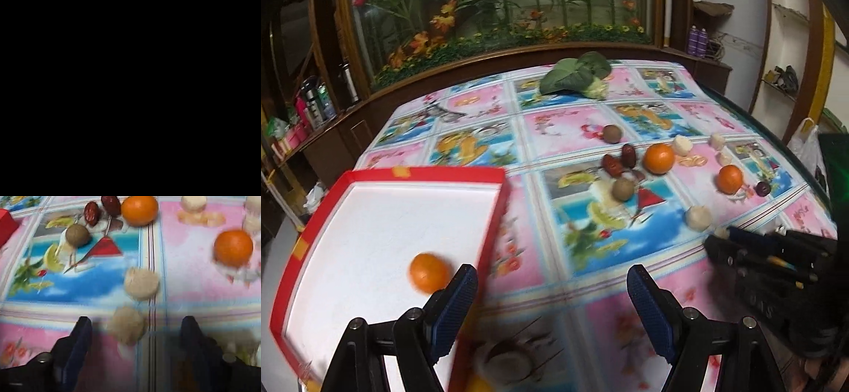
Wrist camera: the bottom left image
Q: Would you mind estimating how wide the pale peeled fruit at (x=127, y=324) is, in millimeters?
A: Just about 23 mm.
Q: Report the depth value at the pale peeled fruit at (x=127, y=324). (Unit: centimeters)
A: Close to 11.1 cm.
